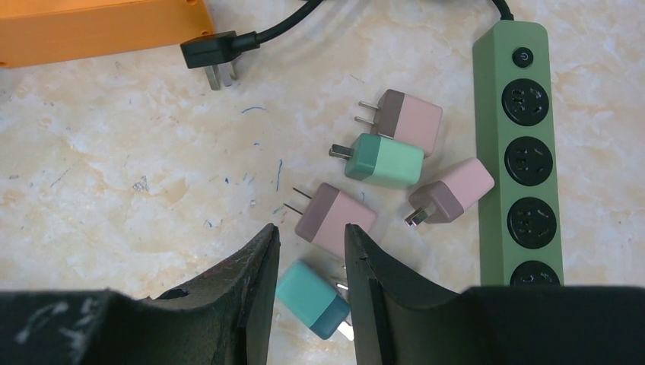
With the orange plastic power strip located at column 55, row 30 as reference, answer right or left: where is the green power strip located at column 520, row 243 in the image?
Right
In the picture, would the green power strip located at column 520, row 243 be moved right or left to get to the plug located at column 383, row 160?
Left
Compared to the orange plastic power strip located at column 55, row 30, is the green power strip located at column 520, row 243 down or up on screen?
Down
